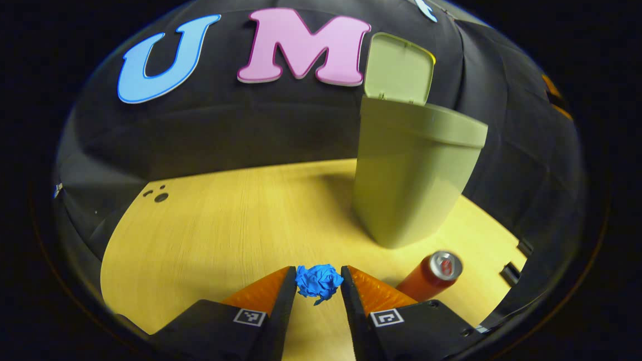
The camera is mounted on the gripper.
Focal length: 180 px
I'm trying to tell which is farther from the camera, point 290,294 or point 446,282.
point 446,282
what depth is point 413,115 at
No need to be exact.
191 millimeters
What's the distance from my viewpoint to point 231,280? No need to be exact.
212 millimeters
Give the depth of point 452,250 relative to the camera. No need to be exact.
284 millimeters
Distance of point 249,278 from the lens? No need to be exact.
222 millimeters
